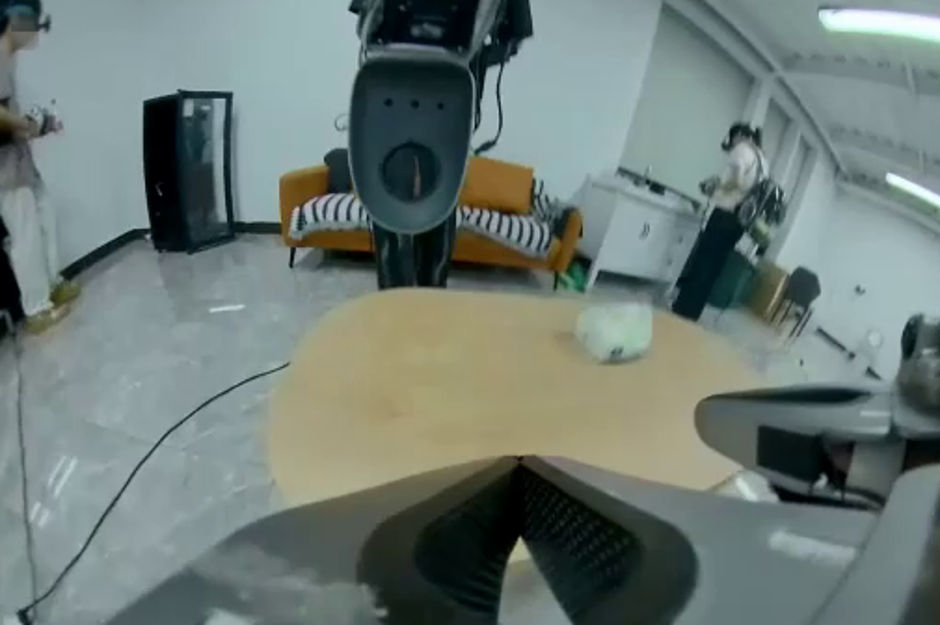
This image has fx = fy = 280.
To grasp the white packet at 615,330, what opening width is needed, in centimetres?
12 centimetres
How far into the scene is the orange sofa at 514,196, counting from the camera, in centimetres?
187 centimetres
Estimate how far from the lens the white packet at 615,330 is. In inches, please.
20 inches
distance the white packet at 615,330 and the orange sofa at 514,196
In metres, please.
1.63 metres
